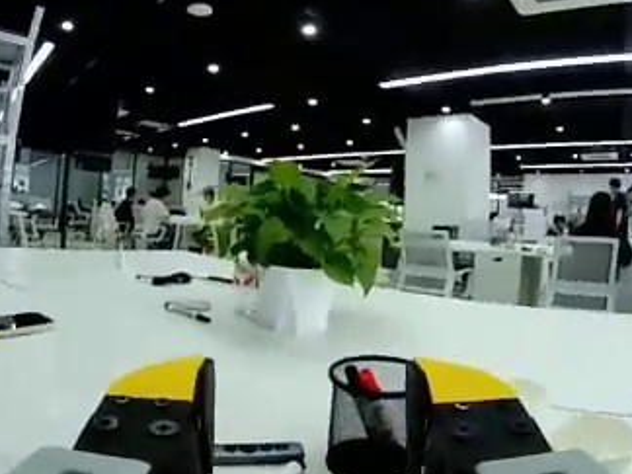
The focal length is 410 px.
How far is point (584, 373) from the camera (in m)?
0.459
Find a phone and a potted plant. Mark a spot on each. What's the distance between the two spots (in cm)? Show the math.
Phone: at (20, 324), depth ≈ 52.7 cm
Potted plant: at (311, 233), depth ≈ 71.1 cm
Offset in the image plane ≈ 49.6 cm
Depth offset = 71.1 − 52.7 = 18.4 cm
Distance = √(offset in the image plane² + depth offset²) = √(49.6² + 18.4²) = 52.9 cm
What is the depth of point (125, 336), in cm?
61.2
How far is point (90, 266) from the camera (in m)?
1.220
